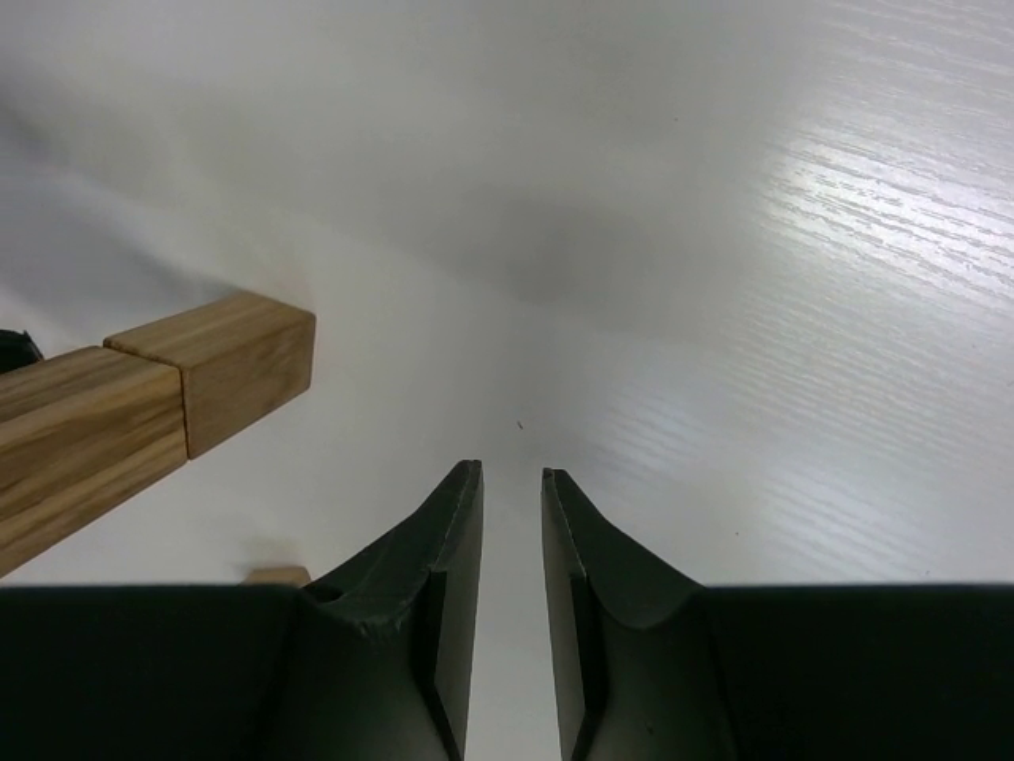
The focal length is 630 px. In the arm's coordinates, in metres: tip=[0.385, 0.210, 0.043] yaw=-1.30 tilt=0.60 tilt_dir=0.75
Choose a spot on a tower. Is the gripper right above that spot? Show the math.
Tower: pixel (159, 405)
Going straight down, the gripper lands at: (561, 399)
Offset right in the picture ≈ -0.090 m
Offset up in the picture ≈ 0.013 m
Picture right, in the arm's axes = (cos(yaw), sin(yaw)) = (cos(-1.30), sin(-1.30)) = (0.267, -0.964)
Picture up, in the arm's axes = (-sin(yaw), cos(yaw)) = (0.964, 0.267)
Move = offset right × picture right + offset up × picture up = -0.090 × (0.267, -0.964) + 0.013 × (0.964, 0.267) = (-0.011, 0.090) m
Goal = tip + move = (0.385, 0.210) + (-0.011, 0.090) = (0.374, 0.300) m
Length of the move = √((-0.011)² + 0.090²) = 0.091 m
Lined up (within 0.02 m)? 0.091 ≥ 0.02, so no
